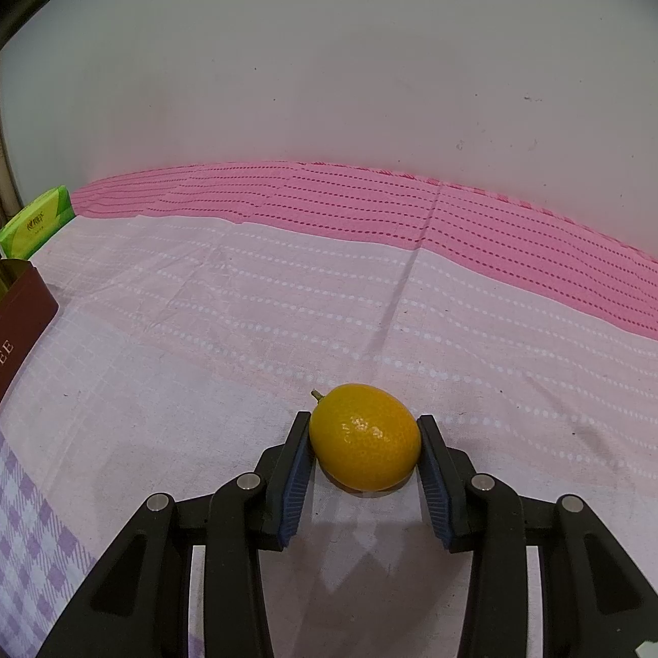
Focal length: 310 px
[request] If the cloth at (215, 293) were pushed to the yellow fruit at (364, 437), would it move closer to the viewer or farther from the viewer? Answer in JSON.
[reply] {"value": "closer"}
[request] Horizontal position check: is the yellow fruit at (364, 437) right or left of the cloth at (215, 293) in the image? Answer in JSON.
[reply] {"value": "right"}
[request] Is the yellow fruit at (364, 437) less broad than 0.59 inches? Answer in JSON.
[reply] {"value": false}
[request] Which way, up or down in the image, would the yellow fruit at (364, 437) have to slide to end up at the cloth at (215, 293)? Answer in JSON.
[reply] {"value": "up"}
